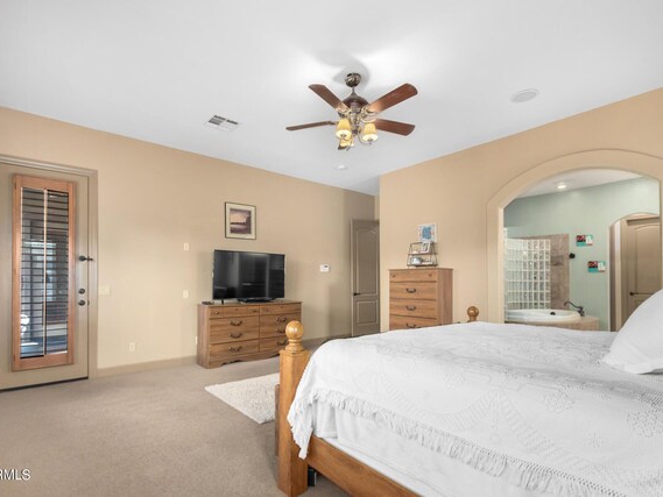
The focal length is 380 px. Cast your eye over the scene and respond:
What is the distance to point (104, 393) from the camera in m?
3.70

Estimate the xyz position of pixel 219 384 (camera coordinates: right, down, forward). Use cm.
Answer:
(-119, 144, 403)

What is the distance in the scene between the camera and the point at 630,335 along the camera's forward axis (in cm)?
150

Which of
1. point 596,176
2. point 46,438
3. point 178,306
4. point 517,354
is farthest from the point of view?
point 596,176

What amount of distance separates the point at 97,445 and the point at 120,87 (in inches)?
115

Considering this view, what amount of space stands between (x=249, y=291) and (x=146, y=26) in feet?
11.5

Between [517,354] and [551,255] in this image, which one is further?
[551,255]

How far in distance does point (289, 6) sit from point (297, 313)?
4.13 m

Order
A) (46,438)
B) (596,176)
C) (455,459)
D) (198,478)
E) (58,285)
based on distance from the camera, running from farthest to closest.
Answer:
(596,176) → (58,285) → (46,438) → (198,478) → (455,459)

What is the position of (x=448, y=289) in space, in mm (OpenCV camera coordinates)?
(1487, 522, 4960)

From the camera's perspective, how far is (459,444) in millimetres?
1336

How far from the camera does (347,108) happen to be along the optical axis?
317cm

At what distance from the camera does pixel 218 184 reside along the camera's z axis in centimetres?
544

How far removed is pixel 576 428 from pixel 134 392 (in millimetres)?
3856

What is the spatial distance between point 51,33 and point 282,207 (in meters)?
3.81

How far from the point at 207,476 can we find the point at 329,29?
2.96 m

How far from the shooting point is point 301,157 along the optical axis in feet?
17.7

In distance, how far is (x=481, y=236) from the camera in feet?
15.7

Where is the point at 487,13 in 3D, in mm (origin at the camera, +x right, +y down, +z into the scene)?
(1003, -1516, 2500)

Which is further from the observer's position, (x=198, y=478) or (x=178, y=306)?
(x=178, y=306)

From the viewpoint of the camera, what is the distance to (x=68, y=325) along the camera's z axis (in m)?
4.08

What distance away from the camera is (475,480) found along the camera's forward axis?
1307 millimetres

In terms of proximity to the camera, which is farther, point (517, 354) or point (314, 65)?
point (314, 65)
